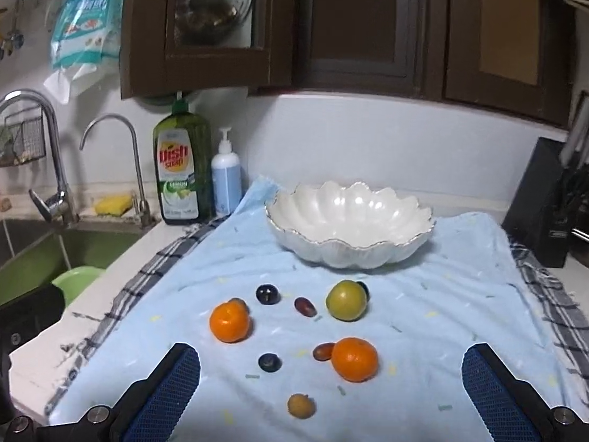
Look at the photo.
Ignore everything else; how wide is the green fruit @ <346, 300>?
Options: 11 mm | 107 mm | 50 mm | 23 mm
50 mm
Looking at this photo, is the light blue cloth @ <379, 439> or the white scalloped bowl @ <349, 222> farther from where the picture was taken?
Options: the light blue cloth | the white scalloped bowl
the white scalloped bowl
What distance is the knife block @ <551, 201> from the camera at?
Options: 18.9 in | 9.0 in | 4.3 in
18.9 in
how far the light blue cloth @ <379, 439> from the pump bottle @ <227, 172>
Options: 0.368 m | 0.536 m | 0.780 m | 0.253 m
0.536 m
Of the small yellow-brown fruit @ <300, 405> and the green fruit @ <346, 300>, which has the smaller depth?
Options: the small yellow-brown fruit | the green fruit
the small yellow-brown fruit
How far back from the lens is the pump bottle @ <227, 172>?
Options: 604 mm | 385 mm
604 mm
